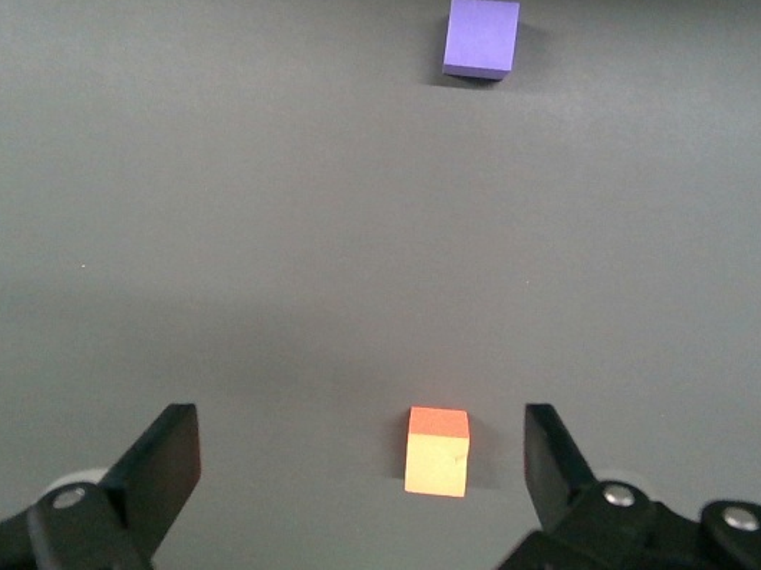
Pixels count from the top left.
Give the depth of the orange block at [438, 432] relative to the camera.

Approx. 55.6cm.

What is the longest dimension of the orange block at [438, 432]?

Approx. 8.4cm.

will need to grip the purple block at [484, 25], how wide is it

Approx. 6.2cm.

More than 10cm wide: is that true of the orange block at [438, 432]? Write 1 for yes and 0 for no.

0

